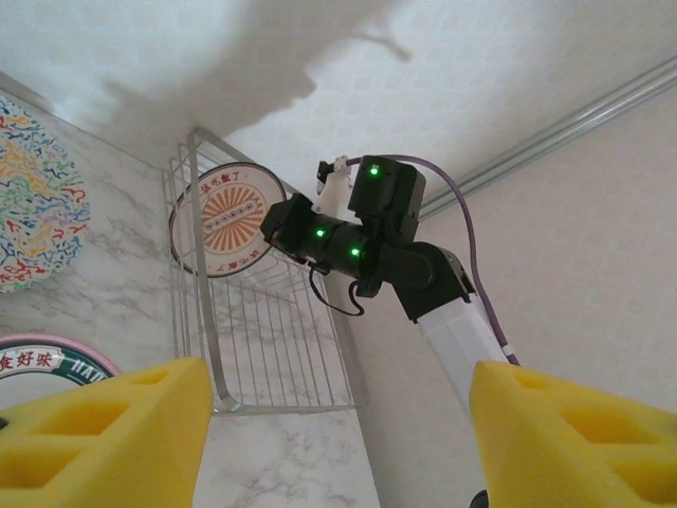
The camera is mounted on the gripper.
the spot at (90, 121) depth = 21.8 in
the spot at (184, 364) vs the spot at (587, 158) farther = the spot at (587, 158)
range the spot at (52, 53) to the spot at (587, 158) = 33.9 in
